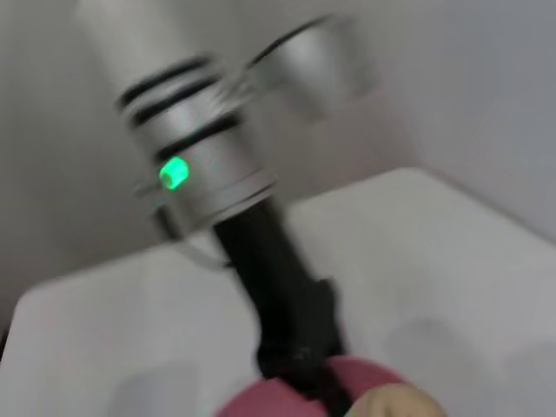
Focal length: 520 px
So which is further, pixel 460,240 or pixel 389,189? Pixel 389,189 is further away.
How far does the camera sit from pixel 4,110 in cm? The camera is 78.7 cm from pixel 4,110.
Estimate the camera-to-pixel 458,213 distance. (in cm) 63.3 cm, roughly.
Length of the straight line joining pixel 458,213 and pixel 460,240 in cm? My estimate is 6.1 cm.
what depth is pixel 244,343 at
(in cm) Roughly 50.6 cm.
